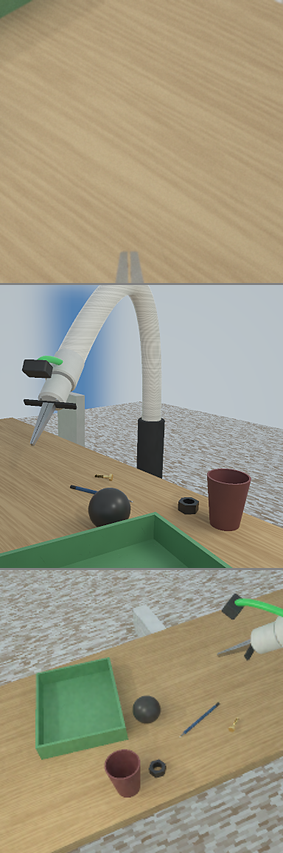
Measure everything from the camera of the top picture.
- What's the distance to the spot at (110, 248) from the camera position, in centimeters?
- Somewhere near 21.2 cm.
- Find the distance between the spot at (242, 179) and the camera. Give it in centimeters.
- Its depth is about 24.0 cm.
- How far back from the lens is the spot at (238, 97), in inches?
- I'd estimate 10.8 in.
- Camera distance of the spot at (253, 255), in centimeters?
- Roughly 21.5 cm from the viewpoint.
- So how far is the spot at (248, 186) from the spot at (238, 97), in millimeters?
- It comes to 75 mm.
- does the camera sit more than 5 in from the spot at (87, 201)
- Yes
